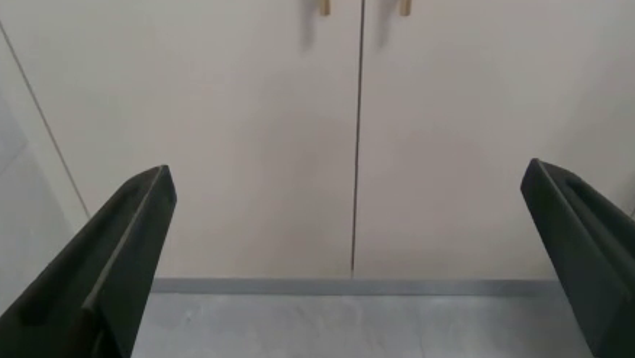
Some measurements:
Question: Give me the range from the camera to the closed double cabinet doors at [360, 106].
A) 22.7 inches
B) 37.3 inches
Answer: A)

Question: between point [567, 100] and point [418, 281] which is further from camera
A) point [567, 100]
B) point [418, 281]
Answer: B)

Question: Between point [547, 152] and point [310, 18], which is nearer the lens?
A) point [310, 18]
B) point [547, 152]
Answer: A)

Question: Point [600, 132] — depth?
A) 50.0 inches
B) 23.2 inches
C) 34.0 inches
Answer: B)

